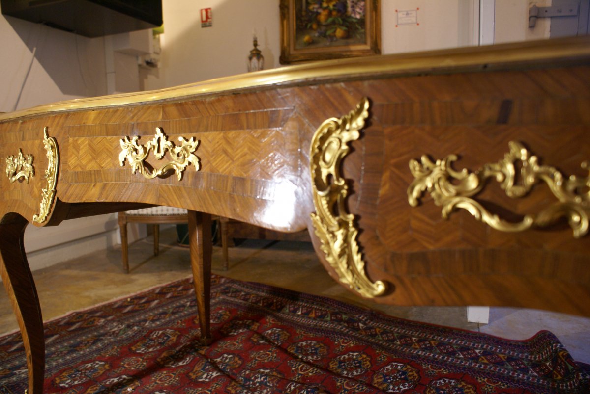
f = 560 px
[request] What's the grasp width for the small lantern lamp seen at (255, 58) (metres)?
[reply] 0.12
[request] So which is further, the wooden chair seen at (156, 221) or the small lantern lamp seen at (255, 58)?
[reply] small lantern lamp
